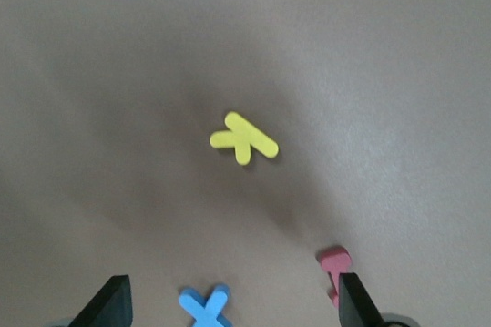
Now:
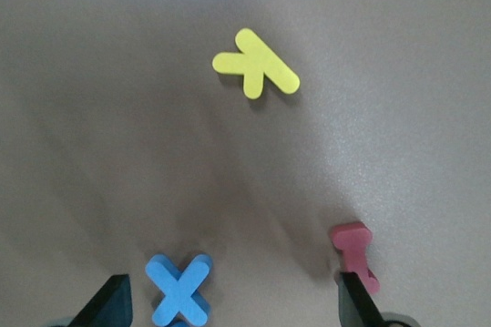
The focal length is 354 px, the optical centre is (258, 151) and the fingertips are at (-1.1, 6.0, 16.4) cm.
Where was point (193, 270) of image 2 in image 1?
[215, 298]
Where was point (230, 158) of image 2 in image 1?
[233, 208]
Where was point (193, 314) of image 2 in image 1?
out of view
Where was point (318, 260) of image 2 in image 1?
[312, 281]
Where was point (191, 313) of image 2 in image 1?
out of view
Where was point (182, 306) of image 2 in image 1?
out of view
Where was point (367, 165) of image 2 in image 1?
[342, 203]
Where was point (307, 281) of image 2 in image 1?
[306, 298]
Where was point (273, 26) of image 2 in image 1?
[253, 106]
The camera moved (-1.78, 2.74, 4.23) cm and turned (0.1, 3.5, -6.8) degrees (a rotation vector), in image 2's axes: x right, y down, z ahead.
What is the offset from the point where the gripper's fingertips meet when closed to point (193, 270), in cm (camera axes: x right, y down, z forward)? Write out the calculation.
Same point in image 1: (215, 298)
Lens distortion: small
Corrected for the turn = (215, 298) rotated by (-0.1, -3.5, 6.8) degrees = (175, 293)
Disparity in y = 293 - 270 = 23 px
Pixels from centre = 293 - 151 = 142 px
Depth = (focal length * move down - pixels from centre * move ahead) / disparity = (354 * 2.74 - 142 * 4.23) / 23 = (969.96 - 600.66) / 23 = 369.3 / 23 = 16.1 cm
Right of the camera = (x - centre x) * depth / focal length = (193 - 258) * 16.1 / 354 = -3.0 cm
Down from the camera = (y - centre y) * depth / focal length = (270 - 151) * 16.1 / 354 = 5.4 cm
Offset = (right, down, depth) - fingertips = (-3.0, 5.4, 16.1) - (-1.1, 6.0, 16.4) = (-1.9, -0.6, -0.3) cm
Between the fingers? yes
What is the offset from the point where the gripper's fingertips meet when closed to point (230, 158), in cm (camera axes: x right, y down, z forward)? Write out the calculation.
Same point in image 1: (233, 208)
Lens distortion: small
Corrected for the turn = (233, 208) rotated by (-0.1, -3.5, 6.8) degrees = (205, 204)
Disparity in y = 204 - 158 = 46 px
Pixels from centre = 204 - 151 = 53 px
Depth = (focal length * move down - pixels from centre * move ahead) / disparity = (354 * 2.74 - 53 * 4.23) / 46 = (969.96 - 224.19) / 46 = 745.77 / 46 = 16.2 cm
Right of the camera = (x - centre x) * depth / focal length = (230 - 258) * 16.2 / 354 = -1.3 cm
Down from the camera = (y - centre y) * depth / focal length = (158 - 151) * 16.2 / 354 = 0.3 cm
Offset = (right, down, depth) - fingertips = (-1.3, 0.3, 16.2) - (-1.1, 6.0, 16.4) = (-0.2, -5.7, -0.2) cm
Between the fingers? no
